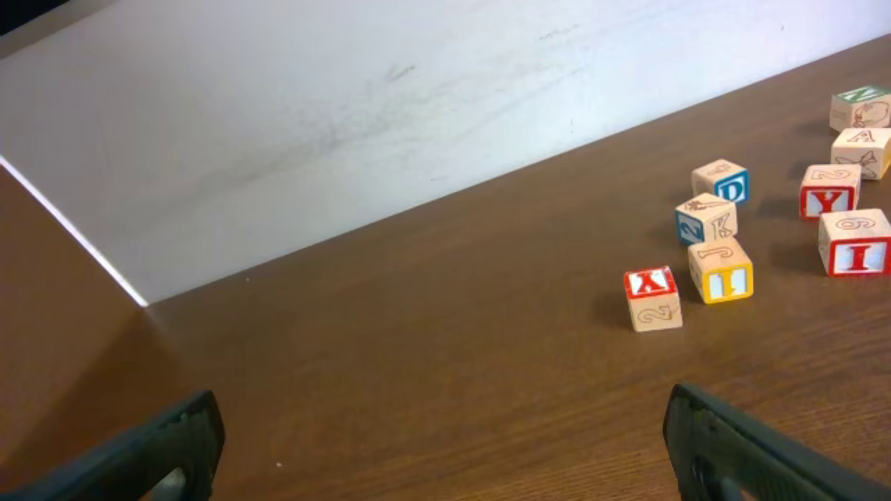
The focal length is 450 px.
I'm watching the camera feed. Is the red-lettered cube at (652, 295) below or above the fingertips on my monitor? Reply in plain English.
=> In the photo, the red-lettered cube at (652, 295) is above the fingertips.
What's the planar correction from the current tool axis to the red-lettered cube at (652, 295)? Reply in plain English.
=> Shift 13.4 centimetres right and 8.3 centimetres down.
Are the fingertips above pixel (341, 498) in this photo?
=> Yes.
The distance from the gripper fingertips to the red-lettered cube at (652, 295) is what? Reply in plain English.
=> Estimated at 24.0 centimetres.
